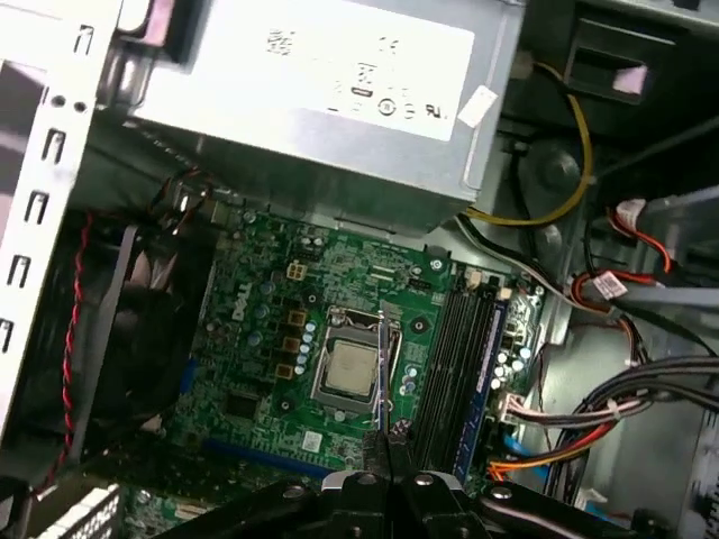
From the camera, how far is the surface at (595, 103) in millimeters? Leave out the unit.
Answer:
260
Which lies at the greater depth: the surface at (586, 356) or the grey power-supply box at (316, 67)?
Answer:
surface at (586, 356)
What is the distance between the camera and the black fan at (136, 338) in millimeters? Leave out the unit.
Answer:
192
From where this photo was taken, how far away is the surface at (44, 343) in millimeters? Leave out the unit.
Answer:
159
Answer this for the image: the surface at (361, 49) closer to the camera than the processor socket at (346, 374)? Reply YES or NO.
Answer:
YES
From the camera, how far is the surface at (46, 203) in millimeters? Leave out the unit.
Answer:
148
